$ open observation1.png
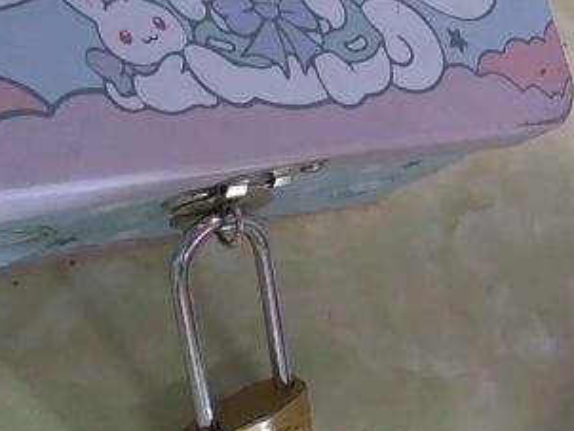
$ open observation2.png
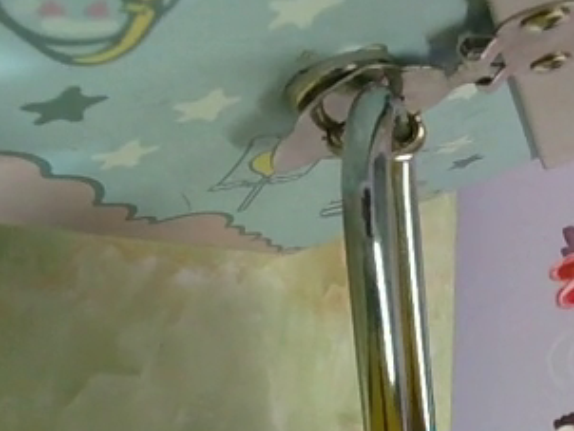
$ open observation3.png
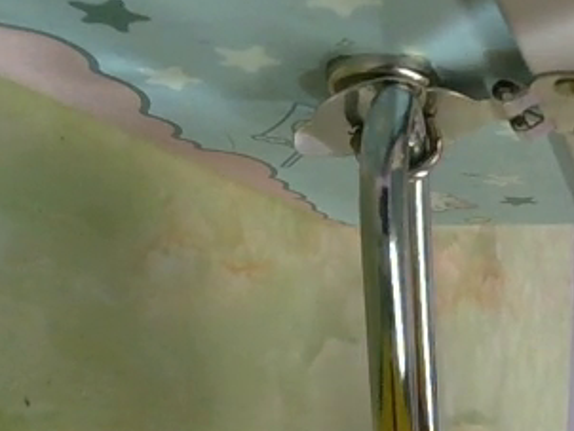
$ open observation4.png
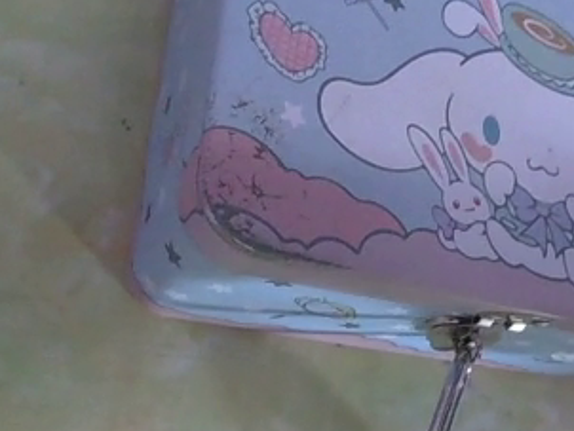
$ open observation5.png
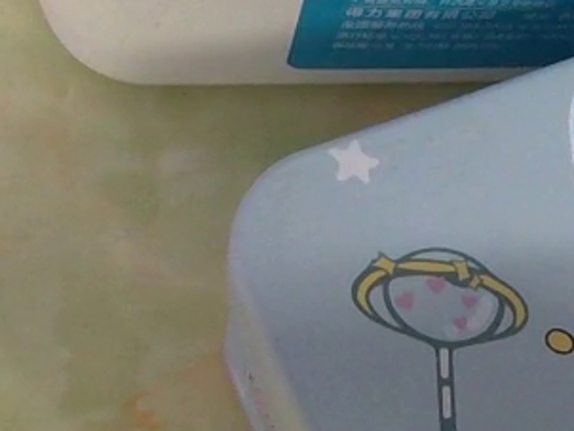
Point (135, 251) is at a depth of 16.2 cm.
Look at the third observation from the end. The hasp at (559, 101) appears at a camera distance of 7.3 cm.
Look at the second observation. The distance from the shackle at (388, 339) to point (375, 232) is 1.0 cm.
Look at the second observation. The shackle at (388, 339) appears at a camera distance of 6.9 cm.
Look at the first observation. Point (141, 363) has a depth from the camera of 18.3 cm.
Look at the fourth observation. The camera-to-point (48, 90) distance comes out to 22.3 cm.
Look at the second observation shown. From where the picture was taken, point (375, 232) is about 6.8 cm away.
